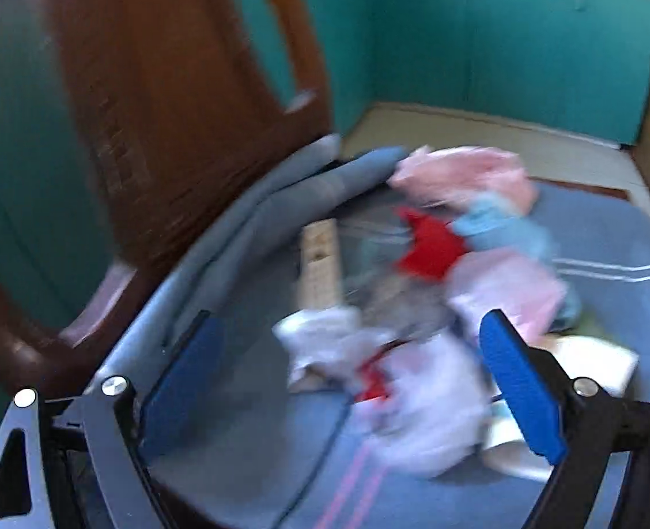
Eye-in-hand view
Operator: Looking at this photo, what's the depth of the blue cloth at pixel [622, 251]? Answer in metres.
Robot: 0.249 metres
Operator: For this image, determine the depth of pixel [310, 3]. Answer in metres.
Robot: 0.820 metres
Operator: What's the depth of pixel [233, 364] in this frame? Answer in metres.
Robot: 0.247 metres
Operator: Which is closer to where the photo was taken from, pixel [216, 408] or pixel [483, 116]?
Robot: pixel [216, 408]
Operator: please estimate depth for pixel [53, 139]
Answer in metres.
Robot: 0.396 metres
